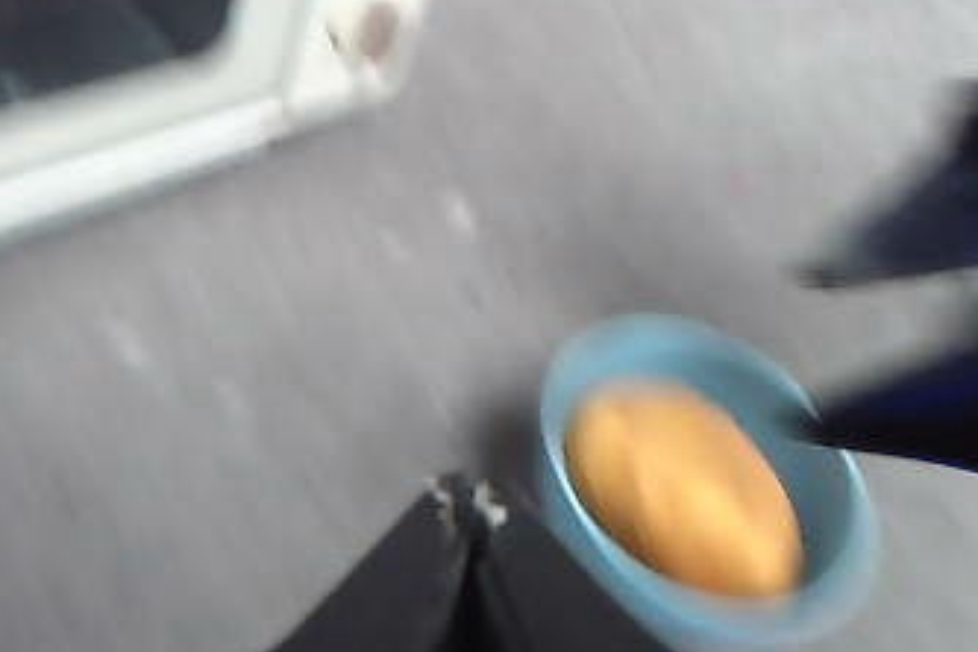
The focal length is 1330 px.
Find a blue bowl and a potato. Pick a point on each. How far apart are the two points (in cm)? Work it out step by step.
Blue bowl: at (627, 348), depth: about 50.8 cm
Potato: at (671, 477), depth: about 46.5 cm
Offset in the image plane: about 4.3 cm
Depth offset = 50.8 - 46.5 = 4.3 cm
Straight-line distance = sqrt(offset in the image plane^2 + depth offset^2) = sqrt(4.3^2 + 4.3^2) = 6.1 cm
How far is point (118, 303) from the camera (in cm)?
51.4
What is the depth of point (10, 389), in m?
0.474
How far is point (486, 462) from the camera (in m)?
0.518
